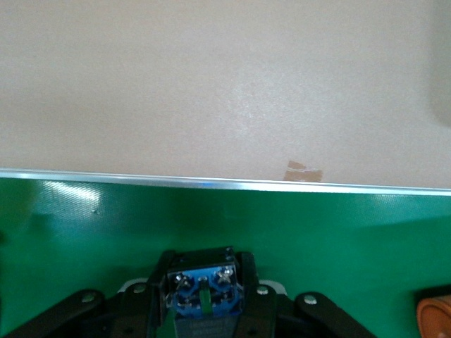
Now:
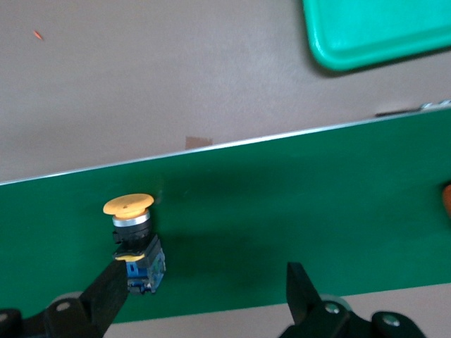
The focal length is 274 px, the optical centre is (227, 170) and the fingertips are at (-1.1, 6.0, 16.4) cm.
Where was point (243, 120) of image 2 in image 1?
[366, 155]
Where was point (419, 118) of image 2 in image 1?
out of view
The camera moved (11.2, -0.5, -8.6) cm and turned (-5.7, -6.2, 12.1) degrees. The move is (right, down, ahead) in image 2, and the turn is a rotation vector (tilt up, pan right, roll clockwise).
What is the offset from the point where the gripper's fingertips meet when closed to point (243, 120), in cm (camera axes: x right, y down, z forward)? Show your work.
In image 1: (366, 155)
Lens distortion: small
With the camera's turn undone = (366, 155) rotated by (5.7, 6.2, -12.1) degrees = (398, 91)
Disparity in x = 398 - 243 = 155 px
Pixels from centre = 398 - 227 = 171 px
Depth = (focal length × move right - pixels from centre × move ahead) / disparity = (274 × 11.2 - 171 × (-8.6)) / 155 = (3068.8 - (-1470.6)) / 155 = 4539.4 / 155 = 29.3 cm
Right of the camera = (x - centre x) × depth / focal length = (243 - 227) × 29.3 / 274 = 1.7 cm
Down from the camera = (y - centre y) × depth / focal length = (120 - 170) × 29.3 / 274 = -5.3 cm
From the fingertips = (right, down, depth) - fingertips = (1.7, -5.3, 29.3) - (-1.1, 6.0, 16.4) = (2.8, -11.3, 12.9) cm
Between the fingers? no
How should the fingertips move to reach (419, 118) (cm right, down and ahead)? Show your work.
In image 1: out of view, so can't triangulate
Depth ≈ 21.2 cm
Right of the camera ≈ 15.1 cm
Down from the camera ≈ -4.0 cm
From the fingertips = (right, down, depth) - fingertips = (15.1, -4.0, 21.2) - (-1.1, 6.0, 16.4) = (16.2, -10.0, 4.8) cm
Between the fingers? no
